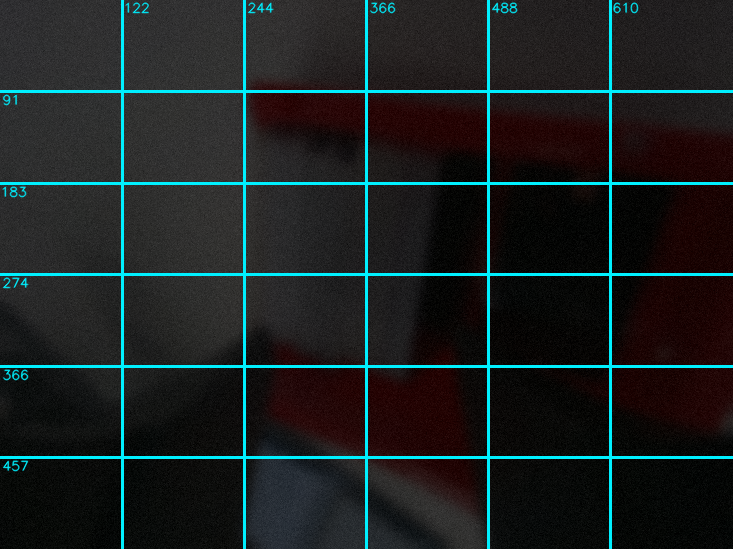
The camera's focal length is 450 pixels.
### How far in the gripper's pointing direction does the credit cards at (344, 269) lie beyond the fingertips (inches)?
1.0 inches

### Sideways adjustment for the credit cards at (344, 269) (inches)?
Left by 0.2 inches

